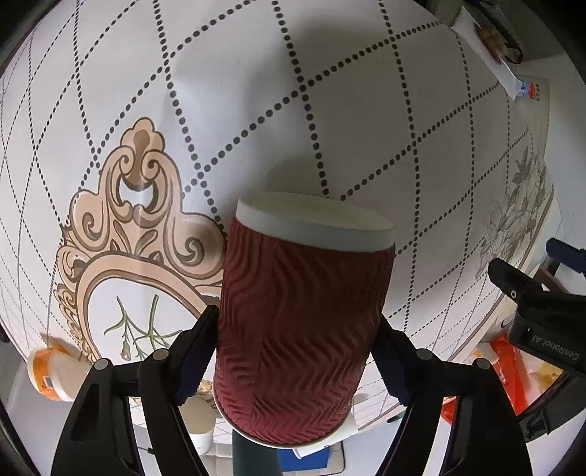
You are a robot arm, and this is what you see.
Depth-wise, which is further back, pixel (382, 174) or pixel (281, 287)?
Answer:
pixel (382, 174)
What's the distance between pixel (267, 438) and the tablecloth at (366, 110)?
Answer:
155 millimeters
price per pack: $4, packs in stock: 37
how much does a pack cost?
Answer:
a pack costs $4.
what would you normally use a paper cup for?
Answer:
it's normally used for holding a drink.
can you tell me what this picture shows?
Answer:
a dark red ribbed cup with a pale rim sits near black gripper fingers, over a white patterned cloth with dotted lines and a brown scroll design.
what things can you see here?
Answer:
ribbed cup, patterned cloth, black gripper fingers, red packaging
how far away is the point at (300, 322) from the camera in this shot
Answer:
69 millimeters
